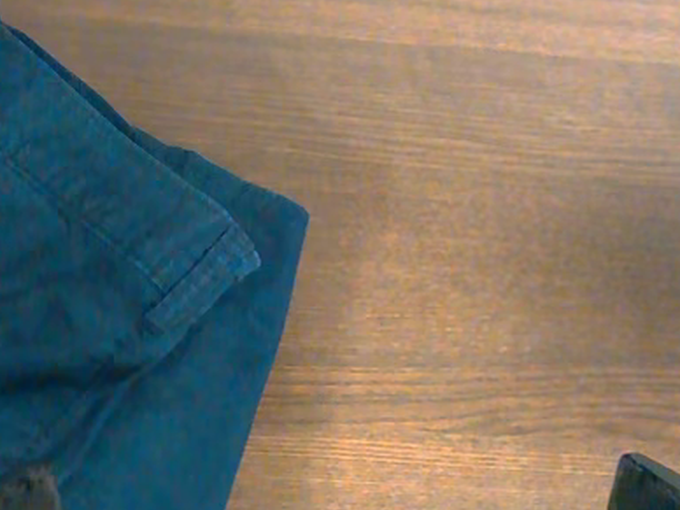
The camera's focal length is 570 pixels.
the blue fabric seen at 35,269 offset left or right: 11.0 cm to the left
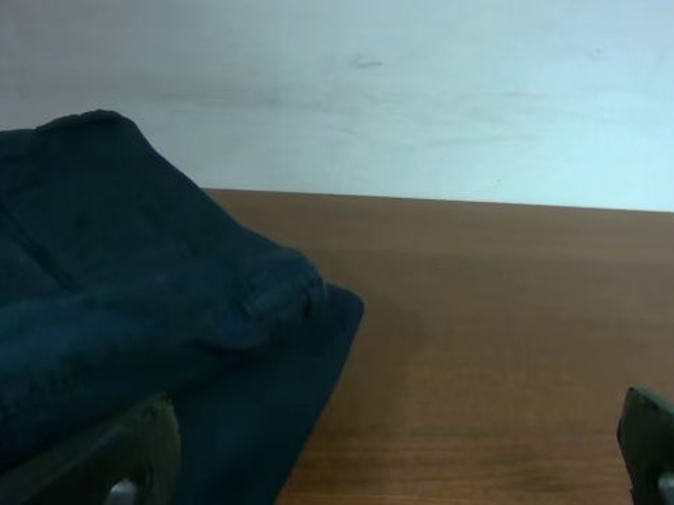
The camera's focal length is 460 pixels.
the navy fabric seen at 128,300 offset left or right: 11.3 cm to the left
